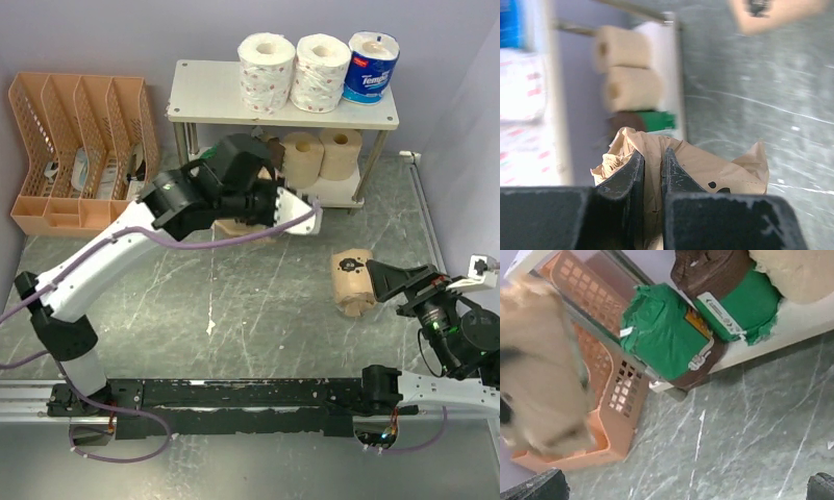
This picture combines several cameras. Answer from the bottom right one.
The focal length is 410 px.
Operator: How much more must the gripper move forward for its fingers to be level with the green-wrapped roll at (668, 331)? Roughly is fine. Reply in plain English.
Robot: Moving straight along its axis, the tool tip reaches the level of the green-wrapped roll at (668, 331) after 39 centimetres.
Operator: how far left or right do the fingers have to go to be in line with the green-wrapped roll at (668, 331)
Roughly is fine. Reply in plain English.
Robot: The left/right displacement of the green-wrapped roll at (668, 331) relative to the tool tip is 4 centimetres left.
